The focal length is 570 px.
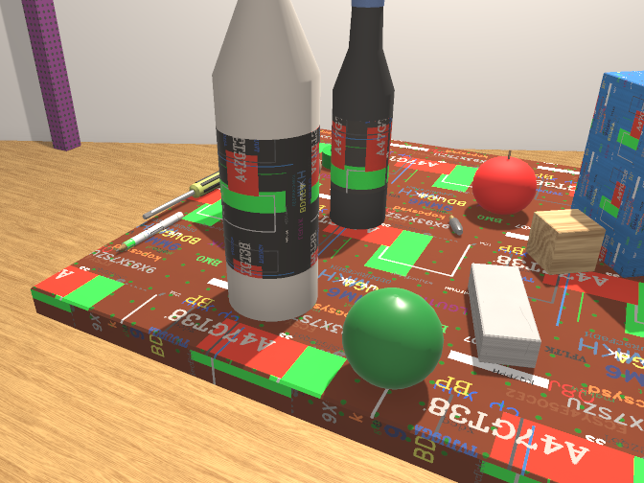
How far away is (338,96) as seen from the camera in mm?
542

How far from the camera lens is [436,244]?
1.865 ft

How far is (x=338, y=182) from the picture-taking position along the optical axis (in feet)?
1.905

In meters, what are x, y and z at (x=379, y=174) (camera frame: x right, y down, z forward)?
(0.058, -0.067, 0.574)

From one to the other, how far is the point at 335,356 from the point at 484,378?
104mm

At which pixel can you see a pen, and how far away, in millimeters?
(150, 232), 571 millimeters

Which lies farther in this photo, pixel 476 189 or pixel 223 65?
pixel 476 189

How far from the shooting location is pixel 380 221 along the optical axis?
604mm

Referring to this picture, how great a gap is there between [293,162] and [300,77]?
2.26 inches

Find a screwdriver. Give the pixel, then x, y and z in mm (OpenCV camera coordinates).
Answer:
(195, 193), at (-148, -56, 653)

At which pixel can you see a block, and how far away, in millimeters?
(564,241), 506 millimeters

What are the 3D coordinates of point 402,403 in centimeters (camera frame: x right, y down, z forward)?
(5.2, 10.6, 37.5)

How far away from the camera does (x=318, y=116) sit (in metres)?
0.402

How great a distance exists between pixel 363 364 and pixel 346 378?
4.1cm

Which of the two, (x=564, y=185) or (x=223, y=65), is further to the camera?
(x=564, y=185)

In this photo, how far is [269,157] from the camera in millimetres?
386

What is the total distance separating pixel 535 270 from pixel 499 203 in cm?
10.1

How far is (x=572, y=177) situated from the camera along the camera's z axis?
73.0 centimetres

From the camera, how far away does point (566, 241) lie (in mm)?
506
